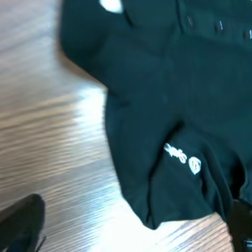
[request] gripper axis vs the clothes at pixel x=194, y=119: inside 50 mm?
a: Yes b: No
[reply] b: No
[request] i need the depth for the clothes at pixel x=194, y=119
a: 477 mm b: 872 mm c: 142 mm d: 260 mm
[reply] d: 260 mm
